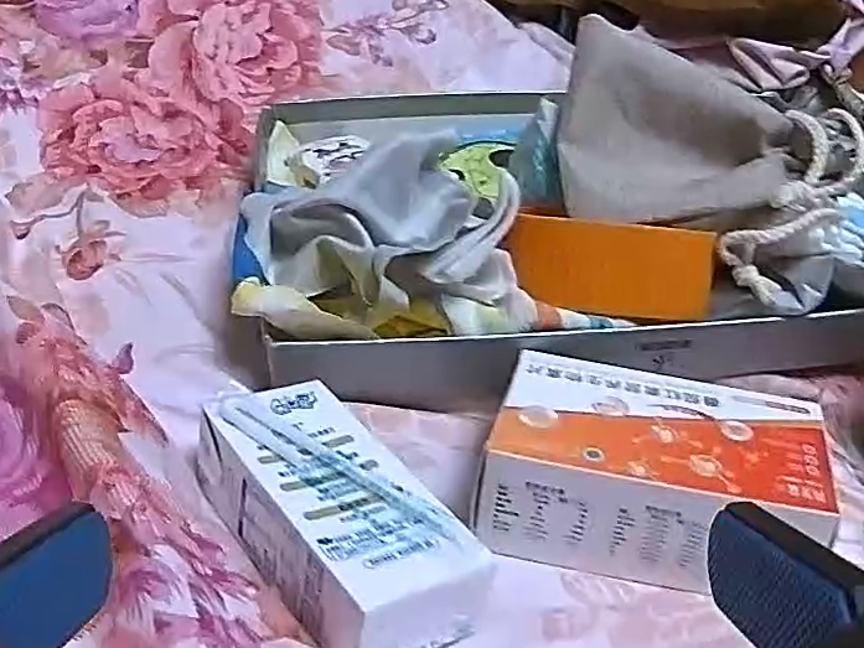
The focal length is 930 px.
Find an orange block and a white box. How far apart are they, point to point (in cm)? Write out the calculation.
Orange block: pixel (611, 268), depth ≈ 38.8 cm
White box: pixel (339, 525), depth ≈ 28.6 cm
Difference in the image plane ≈ 13.6 cm
Depth difference = 38.8 - 28.6 = 10.2 cm
Total distance = sqrt(difference in the image plane^2 + depth difference^2) = sqrt(13.6^2 + 10.2^2) = 17.0 cm
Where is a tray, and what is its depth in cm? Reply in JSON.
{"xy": [599, 346], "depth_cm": 38.2}
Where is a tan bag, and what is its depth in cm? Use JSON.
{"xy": [673, 160], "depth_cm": 41.5}
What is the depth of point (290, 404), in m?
0.342
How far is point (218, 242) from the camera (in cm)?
48.1
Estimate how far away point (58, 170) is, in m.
0.538
